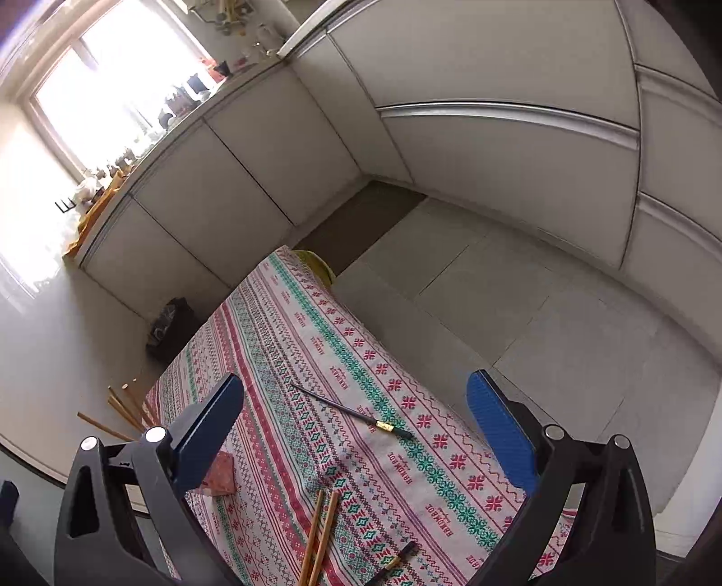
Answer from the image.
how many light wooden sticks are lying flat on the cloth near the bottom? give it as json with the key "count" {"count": 2}
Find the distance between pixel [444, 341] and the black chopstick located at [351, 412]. Just about 41.5 cm.
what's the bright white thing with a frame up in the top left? a window
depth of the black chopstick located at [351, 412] 30.2 cm.
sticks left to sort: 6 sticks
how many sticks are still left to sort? there are 6 sticks left to sort.
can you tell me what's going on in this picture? it's a kitchen with pale cabinets and a grey tiled floor, seen at a tilt. a table with a patterned red, green and white cloth has some thin sticks lying on it, with more standing in a pinkish holder on the left. two dark gripper fingers with blue pads reach in from the bottom.
